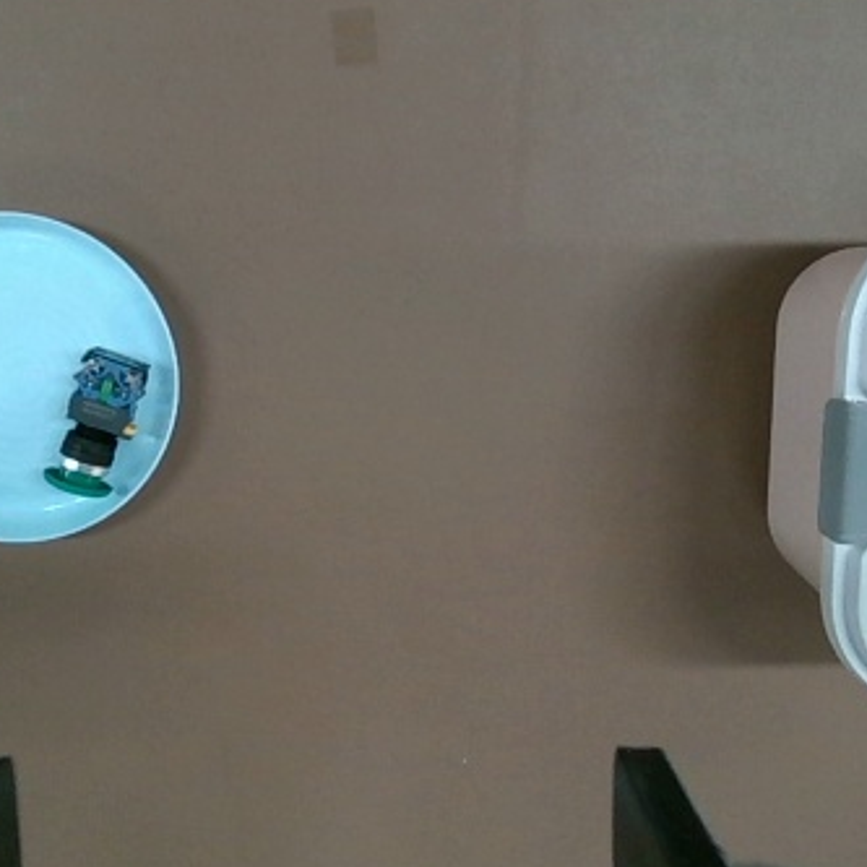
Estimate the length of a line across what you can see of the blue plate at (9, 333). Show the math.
Physical size ≈ 18.3 cm
Edge pixels: (9, 214), (9, 540)
Apparent size = 540 - 214 = 326 px
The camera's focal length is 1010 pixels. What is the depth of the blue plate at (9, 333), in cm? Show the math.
Depth = focal length × physical size / apparent size = 1010 × 18.3 / 326 = 56.7 cm
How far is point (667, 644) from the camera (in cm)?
61.7
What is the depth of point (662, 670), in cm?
61.9
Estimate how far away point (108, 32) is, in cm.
54.8
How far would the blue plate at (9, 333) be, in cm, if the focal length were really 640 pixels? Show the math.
Depth = focal length × physical size / apparent size = 640 × 18.3 / 326 = 35.9 cm
